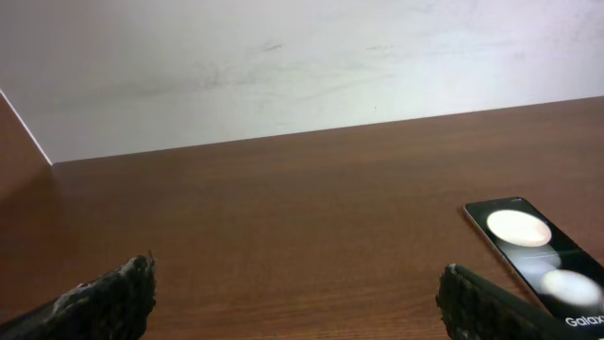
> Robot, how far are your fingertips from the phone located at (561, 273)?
Estimated at 301 mm.
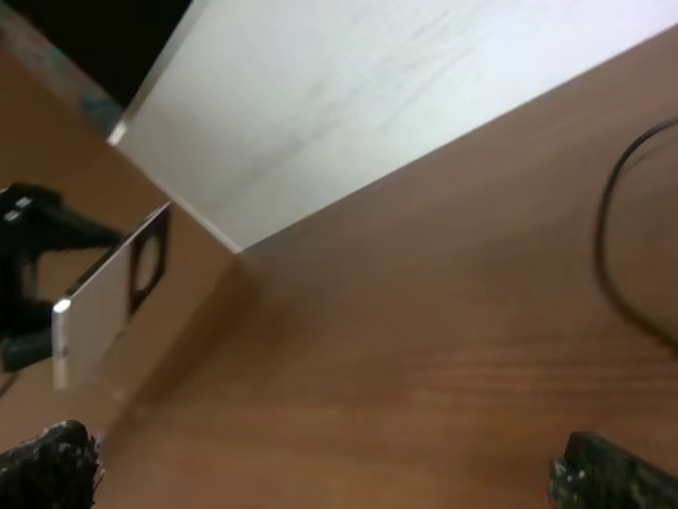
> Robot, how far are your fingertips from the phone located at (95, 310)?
Estimated at 248 mm.
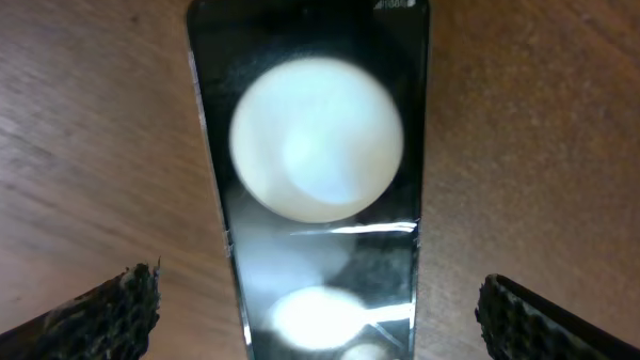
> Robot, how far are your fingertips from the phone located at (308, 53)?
Estimated at 70 mm.
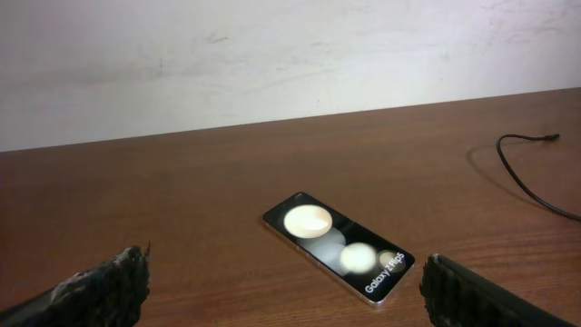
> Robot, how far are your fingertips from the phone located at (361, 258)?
Estimated at 224 mm.
